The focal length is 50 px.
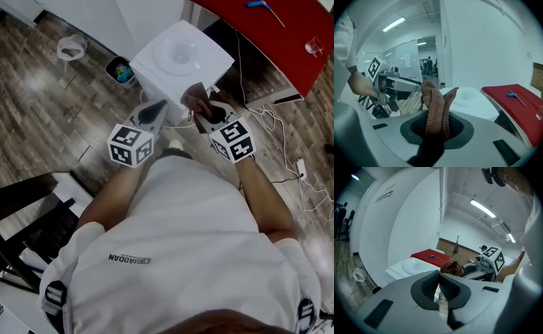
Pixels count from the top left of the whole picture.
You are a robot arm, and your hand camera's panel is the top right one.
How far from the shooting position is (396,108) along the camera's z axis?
0.99m

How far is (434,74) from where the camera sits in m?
4.65

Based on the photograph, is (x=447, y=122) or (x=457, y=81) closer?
(x=447, y=122)

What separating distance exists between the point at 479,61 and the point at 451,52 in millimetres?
303

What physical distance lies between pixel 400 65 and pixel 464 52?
3173 millimetres

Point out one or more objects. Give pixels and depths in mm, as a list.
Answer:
- brown cloth (435, 105): 83 mm

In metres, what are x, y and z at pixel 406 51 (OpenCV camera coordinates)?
(-1.615, -1.650, 2.188)

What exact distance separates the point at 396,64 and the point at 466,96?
3540 mm

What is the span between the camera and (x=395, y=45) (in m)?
2.02

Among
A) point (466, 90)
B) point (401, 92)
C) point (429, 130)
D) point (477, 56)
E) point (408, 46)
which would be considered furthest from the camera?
point (408, 46)

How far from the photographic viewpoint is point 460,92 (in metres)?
0.30

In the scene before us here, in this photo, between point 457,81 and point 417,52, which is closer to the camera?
point 457,81

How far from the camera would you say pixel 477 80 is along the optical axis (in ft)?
1.71

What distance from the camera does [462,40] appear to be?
15.45 inches

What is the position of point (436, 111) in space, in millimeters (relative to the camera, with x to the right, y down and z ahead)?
(-3, 45, 78)

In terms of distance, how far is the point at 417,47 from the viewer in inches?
84.24

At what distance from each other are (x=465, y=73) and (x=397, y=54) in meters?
3.41

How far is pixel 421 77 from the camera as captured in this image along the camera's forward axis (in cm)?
265.2
